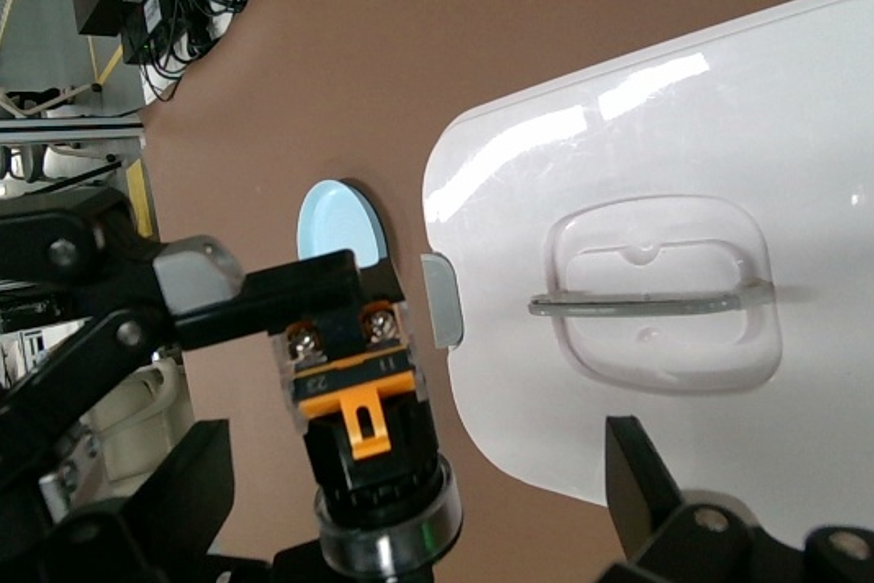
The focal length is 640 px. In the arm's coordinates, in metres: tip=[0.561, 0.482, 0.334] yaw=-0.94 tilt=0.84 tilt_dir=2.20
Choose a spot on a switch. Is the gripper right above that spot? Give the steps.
Switch: at (360, 434)
Where the gripper would land: (723, 299)
Gap right in the image ≈ -0.018 m
Gap up in the image ≈ -0.006 m
Image right, in the arm's axes = (cos(yaw), sin(yaw)) = (cos(-0.94), sin(-0.94)) = (0.590, -0.808)
Image up, in the arm's axes = (-sin(yaw), cos(yaw)) = (0.808, 0.590)
Move = gap right × image right + gap up × image up = -0.018 × (0.590, -0.808) + (-0.006) × (0.808, 0.590) = (-0.015, 0.011) m
New position = tip + move = (0.561, 0.482) + (-0.015, 0.011) = (0.546, 0.493) m
Length of the move = √((-0.015)² + 0.011²) = 0.019 m
Lined up (within 0.02 m)? 0.019 < 0.02, so yes
